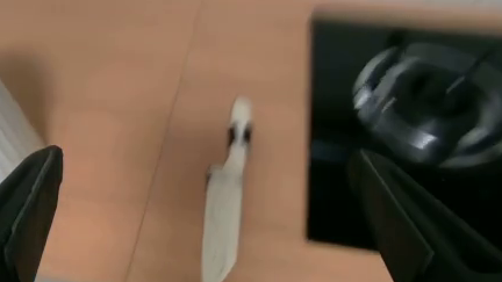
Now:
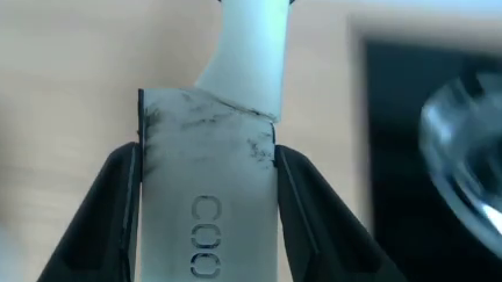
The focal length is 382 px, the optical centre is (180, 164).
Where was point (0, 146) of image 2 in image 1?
[31, 65]
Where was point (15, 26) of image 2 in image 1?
out of view
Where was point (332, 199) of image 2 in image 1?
on the gripper
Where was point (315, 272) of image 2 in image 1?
on the gripper
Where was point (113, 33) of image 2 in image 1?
out of view
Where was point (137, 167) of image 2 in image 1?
on the gripper
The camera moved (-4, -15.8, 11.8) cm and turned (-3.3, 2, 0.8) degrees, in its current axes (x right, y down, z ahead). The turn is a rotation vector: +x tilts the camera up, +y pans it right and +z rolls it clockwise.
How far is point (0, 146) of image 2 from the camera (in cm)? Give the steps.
Match in image 1: (31, 65)
Lens distortion: small
Without the rotation = (31, 65) rotated by (3.3, -2, -0.8) degrees = (11, 42)
Parallax in y = 42 - 146 = -104 px
Pixels from centre = 42 - 164 = -122 px
Depth = (focal length · move down - pixels from centre · move ahead) / parallax = (382 · (-15.8) - (-122) · 11.8) / (-104) = (-6035.6 - (-1439.6)) / (-104) = -4596 / (-104) = 44.2 cm
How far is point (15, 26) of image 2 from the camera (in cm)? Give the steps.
Match in image 1: out of view, so can't triangulate
Estimated depth ≈ 52.6 cm
